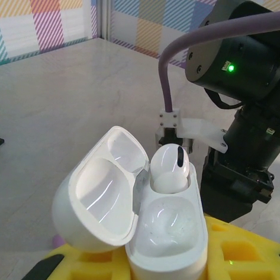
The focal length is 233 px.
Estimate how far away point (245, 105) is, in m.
0.22
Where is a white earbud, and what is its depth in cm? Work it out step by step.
Position in the image: (170, 168)
Edges: (150, 168), (189, 168)
Size in pixels = 189 − 150 = 39 px
True size ≈ 1.4 cm
Depth = focal length × true size / size in pixels = 233 × 1.4 / 39 = 8.4 cm
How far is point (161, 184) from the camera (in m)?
0.08
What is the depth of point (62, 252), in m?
0.06
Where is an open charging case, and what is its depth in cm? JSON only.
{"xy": [160, 234], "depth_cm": 6.0}
